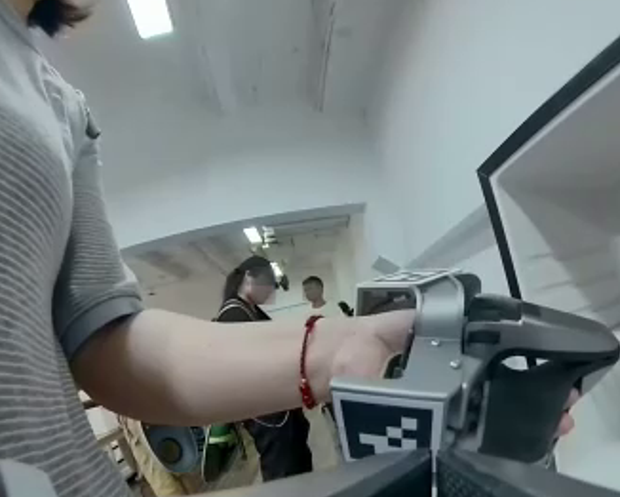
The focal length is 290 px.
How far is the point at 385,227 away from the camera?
2.783 m

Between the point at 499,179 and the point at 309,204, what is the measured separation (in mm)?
2584

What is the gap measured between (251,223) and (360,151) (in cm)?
129.4

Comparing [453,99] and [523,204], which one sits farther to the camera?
[453,99]

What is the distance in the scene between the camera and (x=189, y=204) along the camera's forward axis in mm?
2832

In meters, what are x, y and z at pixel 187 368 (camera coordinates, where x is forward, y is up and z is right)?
(0.220, -0.086, -0.100)

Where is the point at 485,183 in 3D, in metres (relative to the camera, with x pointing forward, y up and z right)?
(0.318, 0.092, 0.212)

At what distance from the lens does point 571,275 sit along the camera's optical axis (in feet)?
0.839

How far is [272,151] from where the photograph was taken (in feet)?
9.800

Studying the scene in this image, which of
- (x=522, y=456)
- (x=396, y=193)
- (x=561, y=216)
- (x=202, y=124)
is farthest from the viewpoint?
(x=202, y=124)

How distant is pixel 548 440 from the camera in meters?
0.097

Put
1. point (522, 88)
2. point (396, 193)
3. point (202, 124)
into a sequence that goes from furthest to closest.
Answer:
1. point (202, 124)
2. point (396, 193)
3. point (522, 88)

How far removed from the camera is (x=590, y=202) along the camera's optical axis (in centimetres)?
28.7

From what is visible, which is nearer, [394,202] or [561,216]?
[561,216]

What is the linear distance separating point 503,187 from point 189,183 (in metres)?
2.973

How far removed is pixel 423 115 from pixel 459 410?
2.014 meters

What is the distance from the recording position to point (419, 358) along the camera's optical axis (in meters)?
0.125

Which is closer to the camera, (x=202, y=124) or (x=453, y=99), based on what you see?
(x=453, y=99)

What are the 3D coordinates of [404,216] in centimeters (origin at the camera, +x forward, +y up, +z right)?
(232.2, 28.7, 75.5)

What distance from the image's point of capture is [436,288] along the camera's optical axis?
15.6cm

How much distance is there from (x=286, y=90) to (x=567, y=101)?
325.3cm

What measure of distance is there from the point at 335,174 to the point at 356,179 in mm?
213

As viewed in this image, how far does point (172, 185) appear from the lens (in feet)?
9.444
